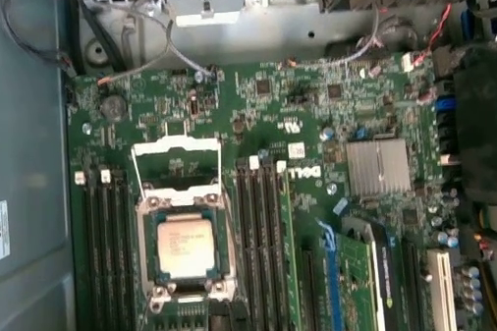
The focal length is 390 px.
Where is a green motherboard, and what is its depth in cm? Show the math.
Pixel: (326, 218)
Edges: (73, 234), (453, 214)
Size in pixels = sqrt((453 - 73)**2 + (234 - 214)**2) = 381 px
True size ~ 30.9 cm
Depth = focal length * true size / size in pixels = 390 * 30.9 / 381 = 31.6 cm
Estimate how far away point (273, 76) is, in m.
0.32
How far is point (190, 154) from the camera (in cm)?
31.8
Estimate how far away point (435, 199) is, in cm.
31.4
